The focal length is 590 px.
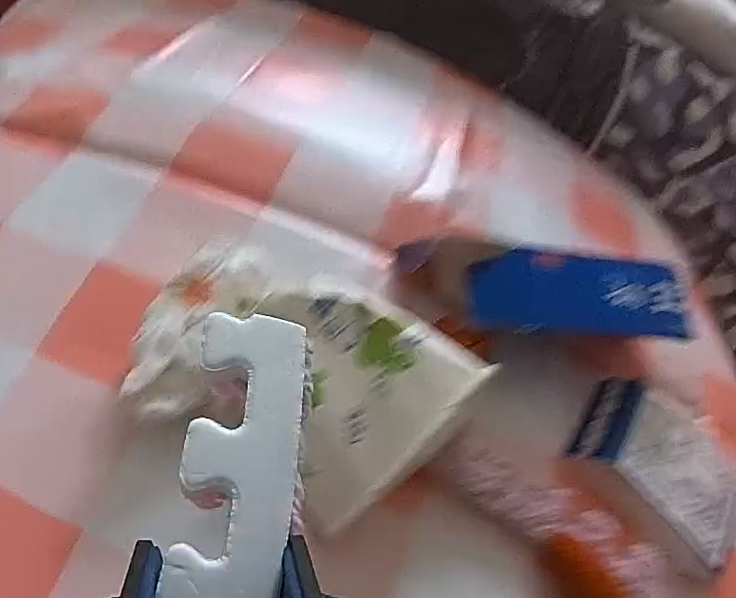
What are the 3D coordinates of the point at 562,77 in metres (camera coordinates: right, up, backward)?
(0.171, 0.189, -0.452)

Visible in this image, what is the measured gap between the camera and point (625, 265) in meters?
0.271

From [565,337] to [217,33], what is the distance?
1.034ft

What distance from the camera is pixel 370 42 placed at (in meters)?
0.445

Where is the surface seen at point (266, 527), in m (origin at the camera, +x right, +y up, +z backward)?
(-0.019, -0.044, -0.105)

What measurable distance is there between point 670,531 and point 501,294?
0.444ft

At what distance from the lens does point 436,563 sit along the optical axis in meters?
0.208

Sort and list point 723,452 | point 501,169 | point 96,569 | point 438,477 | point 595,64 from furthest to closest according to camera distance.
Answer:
point 595,64, point 501,169, point 723,452, point 438,477, point 96,569

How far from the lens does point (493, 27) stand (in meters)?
0.444

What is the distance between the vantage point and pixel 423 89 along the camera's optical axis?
41.3 centimetres

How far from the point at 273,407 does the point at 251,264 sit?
4.72 inches

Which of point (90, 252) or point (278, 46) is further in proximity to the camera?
point (278, 46)

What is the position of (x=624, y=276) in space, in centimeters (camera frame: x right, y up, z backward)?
(12.6, 1.6, -26.8)

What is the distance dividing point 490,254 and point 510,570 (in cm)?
13.4

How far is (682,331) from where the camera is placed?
26.6 cm

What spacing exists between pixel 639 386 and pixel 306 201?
19.3 cm

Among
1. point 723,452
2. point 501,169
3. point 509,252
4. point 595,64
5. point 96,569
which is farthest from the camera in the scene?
point 595,64

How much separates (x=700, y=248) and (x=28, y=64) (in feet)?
1.843

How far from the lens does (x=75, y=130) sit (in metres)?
0.295

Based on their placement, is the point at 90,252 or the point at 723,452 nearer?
the point at 90,252

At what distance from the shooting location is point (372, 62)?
42.2cm

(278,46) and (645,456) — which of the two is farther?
(278,46)

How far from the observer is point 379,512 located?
0.214m
